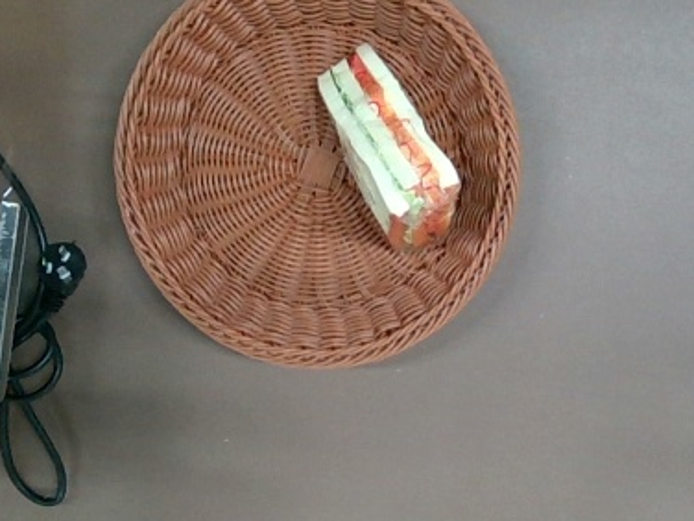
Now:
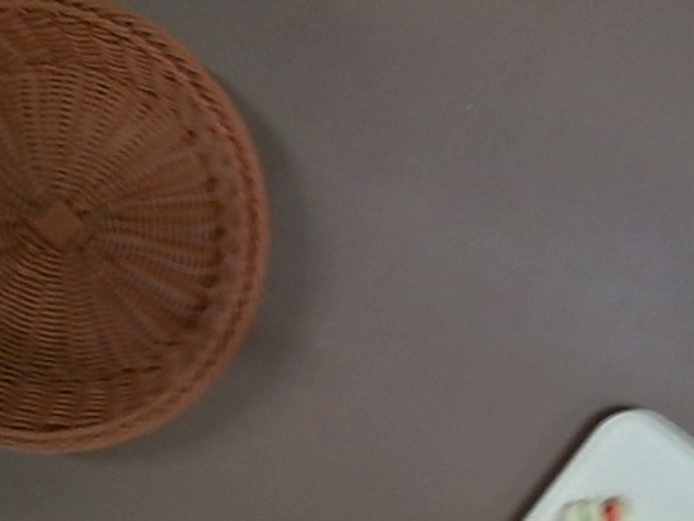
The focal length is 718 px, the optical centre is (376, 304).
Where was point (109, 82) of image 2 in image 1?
[310, 30]
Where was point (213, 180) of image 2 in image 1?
[429, 72]
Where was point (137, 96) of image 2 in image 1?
[338, 32]
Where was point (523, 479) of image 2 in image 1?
out of view
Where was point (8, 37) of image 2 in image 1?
[224, 26]
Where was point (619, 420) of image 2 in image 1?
out of view
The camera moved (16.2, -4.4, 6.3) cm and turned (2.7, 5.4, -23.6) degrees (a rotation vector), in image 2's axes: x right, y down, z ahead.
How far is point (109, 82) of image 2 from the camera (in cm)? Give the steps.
Match in image 1: (310, 30)
Lens distortion: small
Corrected for the turn = (310, 30) rotated by (-2.7, -5.4, 23.6) degrees = (352, 49)
Parallax in x = 352 - 109 = 243 px
Pixels from centre = 352 - 376 = -24 px
Depth = (focal length * move right - pixels from centre * move ahead) / parallax = (718 * 16.2 - (-24) * 6.3) / 243 = (11631.6 - (-151.2)) / 243 = 11782.8 / 243 = 48.5 cm
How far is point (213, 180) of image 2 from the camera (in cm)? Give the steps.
Match in image 1: (429, 72)
Lens distortion: small
Corrected for the turn = (429, 72) rotated by (-2.7, -5.4, 23.6) degrees = (443, 136)
Parallax in x = 443 - 213 = 230 px
Pixels from centre = 443 - 376 = 67 px
Depth = (focal length * move right - pixels from centre * move ahead) / parallax = (718 * 16.2 - 67 * 6.3) / 230 = (11631.6 - 422.1) / 230 = 11209.5 / 230 = 48.7 cm
